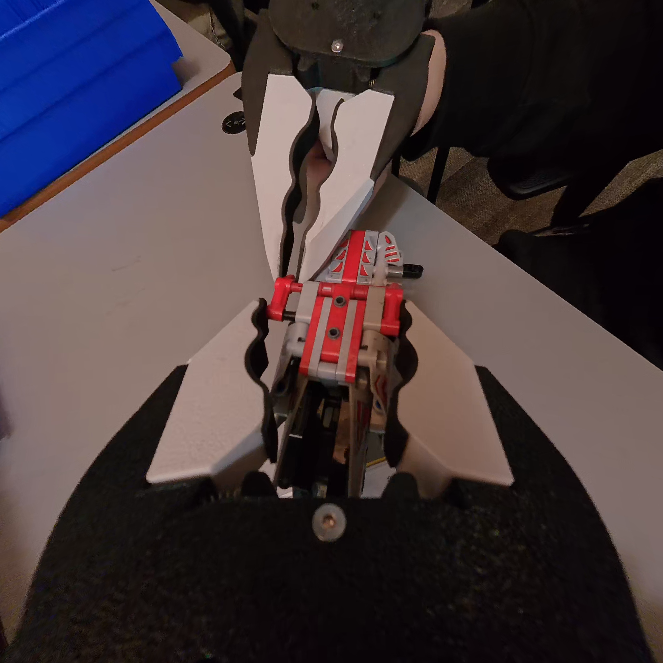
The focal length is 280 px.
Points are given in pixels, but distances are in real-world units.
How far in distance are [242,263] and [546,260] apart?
325mm

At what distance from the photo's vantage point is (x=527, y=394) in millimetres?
188

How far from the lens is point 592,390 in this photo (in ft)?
0.600

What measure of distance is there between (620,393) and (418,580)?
221mm

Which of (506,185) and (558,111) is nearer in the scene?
(558,111)

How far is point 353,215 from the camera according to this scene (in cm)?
14.1

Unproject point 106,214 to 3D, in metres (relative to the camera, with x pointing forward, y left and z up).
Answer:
(0.298, 0.241, 0.126)

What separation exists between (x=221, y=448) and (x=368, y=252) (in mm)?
123

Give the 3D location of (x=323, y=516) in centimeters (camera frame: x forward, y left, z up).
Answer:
(5.2, 0.1, -3.5)

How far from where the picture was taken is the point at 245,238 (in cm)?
26.3

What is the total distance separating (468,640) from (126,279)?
1.072 ft

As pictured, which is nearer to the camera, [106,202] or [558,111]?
[558,111]

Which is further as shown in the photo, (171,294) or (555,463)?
(171,294)

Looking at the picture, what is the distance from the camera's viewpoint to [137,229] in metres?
0.285

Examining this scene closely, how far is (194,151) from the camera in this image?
310 mm

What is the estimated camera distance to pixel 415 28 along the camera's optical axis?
129mm

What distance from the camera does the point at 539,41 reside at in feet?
0.643

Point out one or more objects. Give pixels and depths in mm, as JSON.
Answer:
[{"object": "small red connector", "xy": [283, 297], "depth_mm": 135}, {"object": "grey table", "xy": [125, 251], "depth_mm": 278}]
